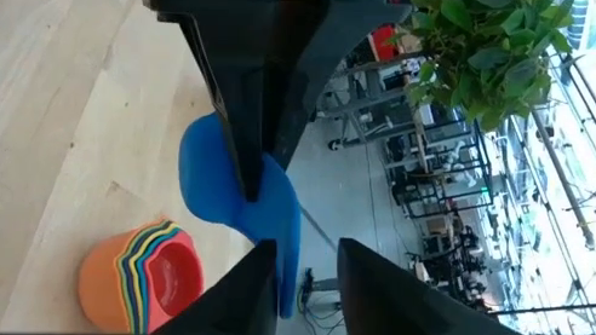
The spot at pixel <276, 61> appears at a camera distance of 128 millimeters.
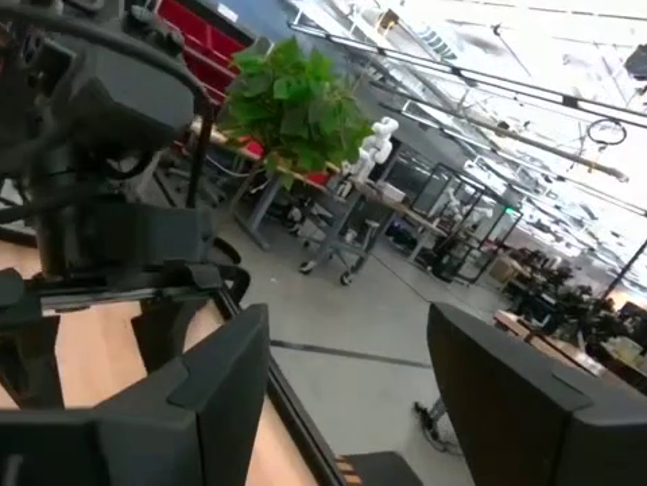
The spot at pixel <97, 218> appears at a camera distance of 248 millimeters.
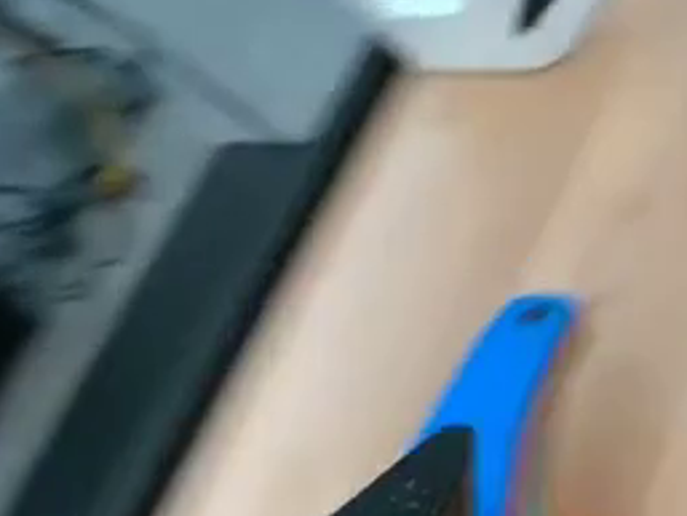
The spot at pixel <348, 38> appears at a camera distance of 2359 millimeters.
